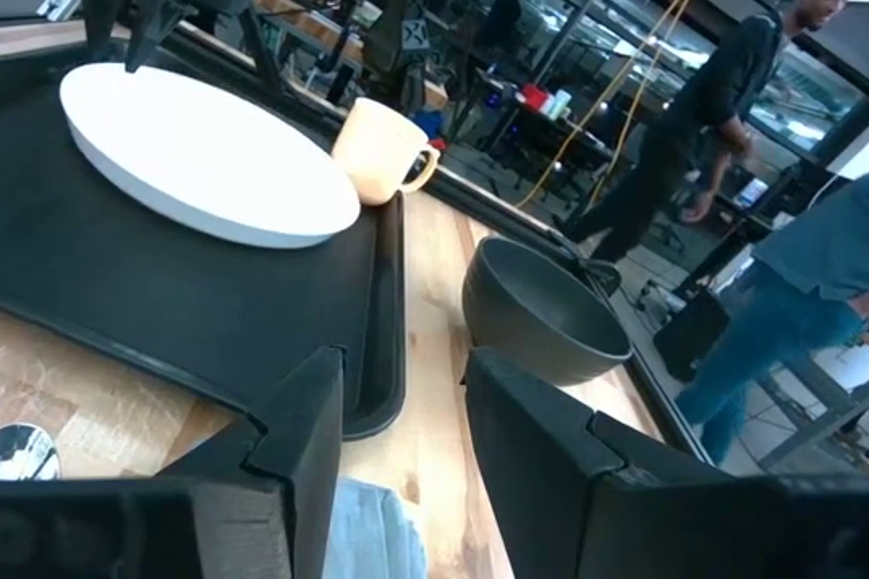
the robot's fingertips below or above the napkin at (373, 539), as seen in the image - Above.
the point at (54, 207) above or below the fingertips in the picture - Above.
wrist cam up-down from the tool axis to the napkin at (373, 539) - Down 5 inches.
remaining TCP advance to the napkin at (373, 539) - 3 inches.
